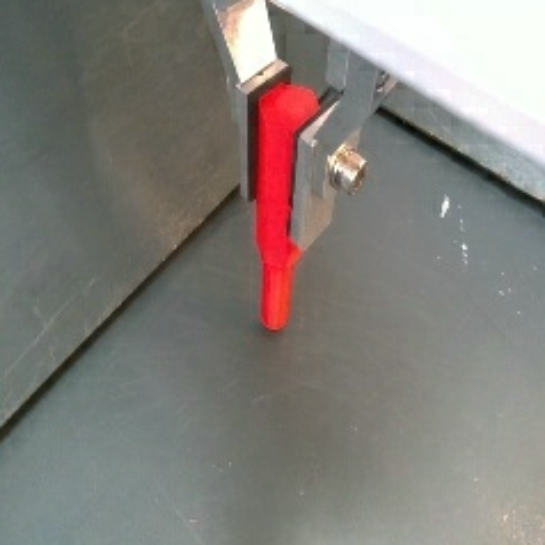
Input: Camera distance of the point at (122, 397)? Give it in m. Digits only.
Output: 0.181
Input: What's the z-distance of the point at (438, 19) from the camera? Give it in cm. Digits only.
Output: 6.3
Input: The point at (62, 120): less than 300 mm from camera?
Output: yes
